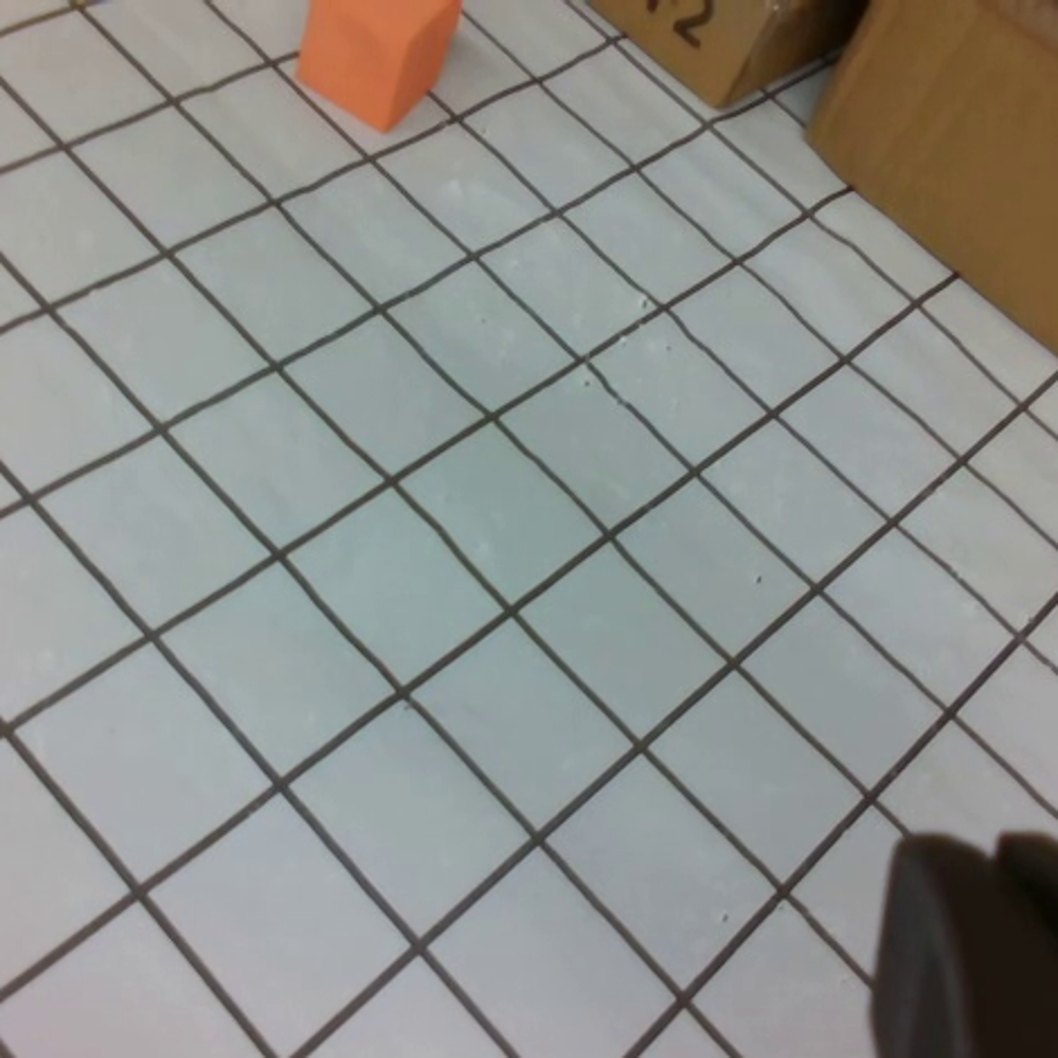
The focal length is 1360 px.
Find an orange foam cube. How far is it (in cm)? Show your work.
Pixel: (381, 50)
Opposite edges: (298, 66), (442, 66)
Apparent span = 442 − 298 = 144 px
Actual span ≈ 4.6 cm
Depth = focal length × actual span ÷ apparent span = 1360 × 4.6 ÷ 144 = 43.4 cm
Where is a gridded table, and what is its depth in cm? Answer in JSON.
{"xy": [404, 566], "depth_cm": 35.1}
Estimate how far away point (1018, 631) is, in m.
0.391
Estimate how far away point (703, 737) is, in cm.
34.7
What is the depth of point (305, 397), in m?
0.371
